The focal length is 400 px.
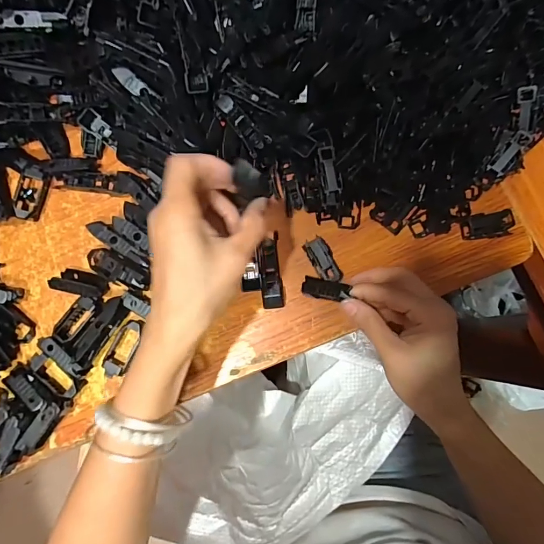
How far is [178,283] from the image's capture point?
24.8 cm

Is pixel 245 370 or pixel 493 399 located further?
pixel 493 399

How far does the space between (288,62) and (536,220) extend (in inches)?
10.46

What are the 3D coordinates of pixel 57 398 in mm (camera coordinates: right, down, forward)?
(-181, 107, 335)

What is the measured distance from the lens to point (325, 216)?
36.9 centimetres

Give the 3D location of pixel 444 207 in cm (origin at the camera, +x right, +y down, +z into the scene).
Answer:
(15.4, -5.8, 35.4)

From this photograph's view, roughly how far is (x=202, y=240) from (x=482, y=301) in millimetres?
796

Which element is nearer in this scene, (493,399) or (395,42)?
(395,42)

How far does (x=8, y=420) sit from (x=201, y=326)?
204 millimetres

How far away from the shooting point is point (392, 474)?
40.2 cm

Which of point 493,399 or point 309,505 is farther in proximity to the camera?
point 493,399

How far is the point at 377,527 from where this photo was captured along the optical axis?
330 mm

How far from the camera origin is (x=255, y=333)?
1.169 feet

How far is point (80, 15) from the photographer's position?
340 mm

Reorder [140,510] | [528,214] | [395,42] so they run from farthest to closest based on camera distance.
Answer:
[528,214] → [395,42] → [140,510]

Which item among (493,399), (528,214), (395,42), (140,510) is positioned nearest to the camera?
(140,510)

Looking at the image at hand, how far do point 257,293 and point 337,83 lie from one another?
190 millimetres

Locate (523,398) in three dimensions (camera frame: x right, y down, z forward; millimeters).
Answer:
(547, 274, 865)

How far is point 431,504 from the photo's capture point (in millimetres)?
371

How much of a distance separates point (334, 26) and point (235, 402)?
19.73 inches

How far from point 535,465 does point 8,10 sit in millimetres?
1197

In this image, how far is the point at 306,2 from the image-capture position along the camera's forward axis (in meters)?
0.320

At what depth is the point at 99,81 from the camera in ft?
1.073
